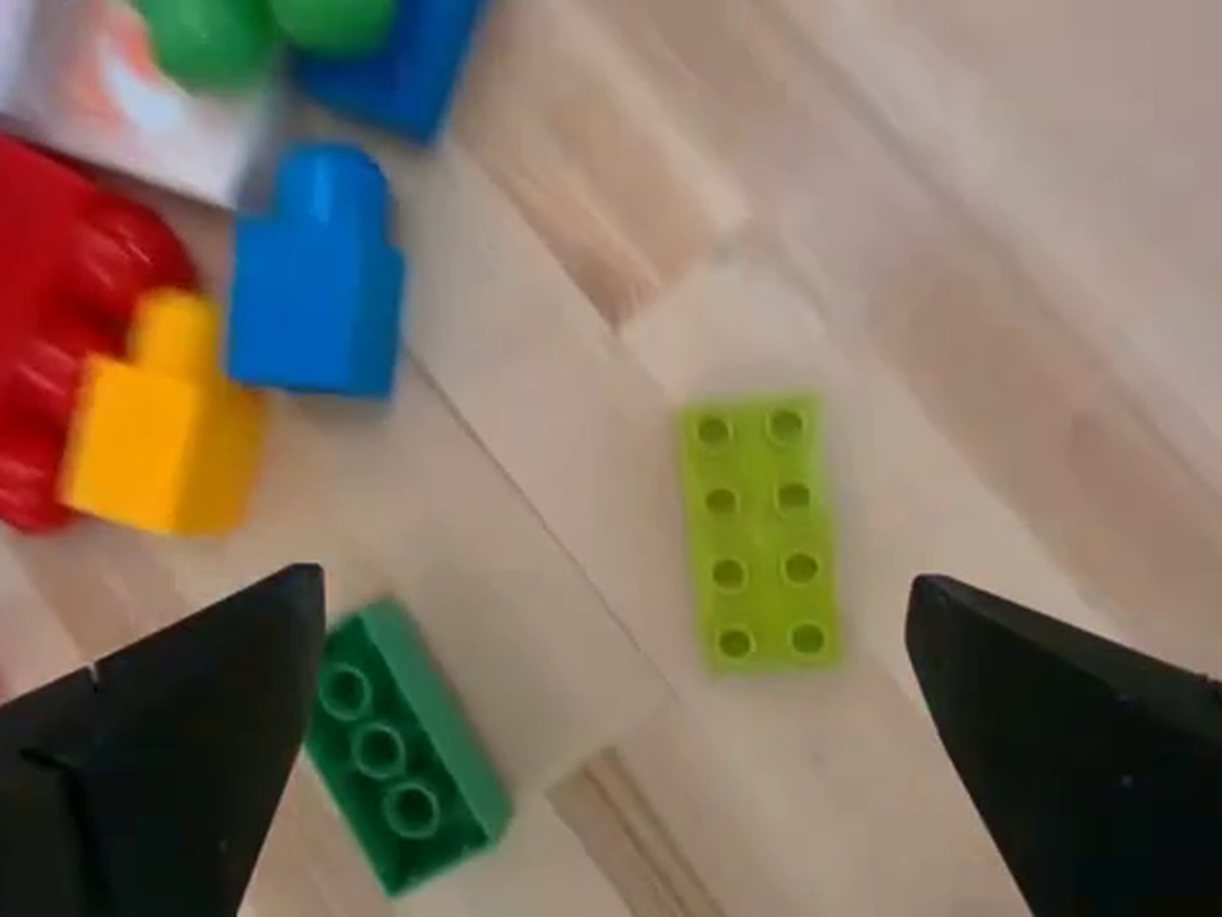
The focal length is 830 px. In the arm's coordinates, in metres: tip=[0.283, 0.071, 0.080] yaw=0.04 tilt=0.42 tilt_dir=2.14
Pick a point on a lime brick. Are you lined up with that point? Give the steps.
Lime brick: at (762, 531)
Spot straight below the gripper: (674, 538)
Error right in the image ≈ 0.020 m
Error up in the image ≈ 0.003 m
Image right, in the arm's axes = (cos(yaw), sin(yaw)) = (cos(0.04), sin(0.04)) = (0.999, 0.040)
Image up, in the arm's axes = (-sin(yaw), cos(yaw)) = (-0.040, 0.999)
Move = error right * image right + error up * image up = 0.020 * (0.999, 0.040) + 0.003 * (-0.040, 0.999) = (0.020, 0.004) m
Goal = tip + move = (0.283, 0.071) + (0.020, 0.004) = (0.303, 0.075) m
Length of the move = sqrt(0.020^2 + 0.004^2) = 0.02040 m
Lined up (within 0.02 m)? 0.02040 >= 0.02, so no
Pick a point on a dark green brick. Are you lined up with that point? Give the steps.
Dark green brick: at (395, 752)
Spot straight below the gripper: (674, 538)
Error right in the image ≈ -0.064 m
Error up in the image ≈ -0.050 m
Image right, in the arm's axes = (cos(yaw), sin(yaw)) = (cos(0.04), sin(0.04)) = (0.999, 0.040)
Image up, in the arm's axes = (-sin(yaw), cos(yaw)) = (-0.040, 0.999)
Move = error right * image right + error up * image up = -0.064 * (0.999, 0.040) + (-0.050) * (-0.040, 0.999) = (-0.062, -0.053) m
Goal = tip + move = (0.283, 0.071) + (-0.062, -0.053) = (0.221, 0.018) m
Length of the move = sqrt((-0.062)^2 + (-0.053)^2) = 0.082 m
Lined up (within 0.02 m)? 0.082 >= 0.02, so no
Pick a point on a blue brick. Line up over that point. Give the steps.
Blue brick: at (314, 271)
Spot straight below the gripper: (674, 538)
Error right in the image ≈ -0.080 m
Error up in the image ≈ 0.062 m
Image right, in the arm's axes = (cos(yaw), sin(yaw)) = (cos(0.04), sin(0.04)) = (0.999, 0.040)
Image up, in the arm's axes = (-sin(yaw), cos(yaw)) = (-0.040, 0.999)
Move = error right * image right + error up * image up = -0.080 * (0.999, 0.040) + 0.062 * (-0.040, 0.999) = (-0.082, 0.059) m
Goal = tip + move = (0.283, 0.071) + (-0.082, 0.059) = (0.201, 0.130) m
Length of the move = sqrt((-0.082)^2 + 0.059^2) = 0.101 m
Already lined up (within 0.02 m)? 0.101 >= 0.02, so no
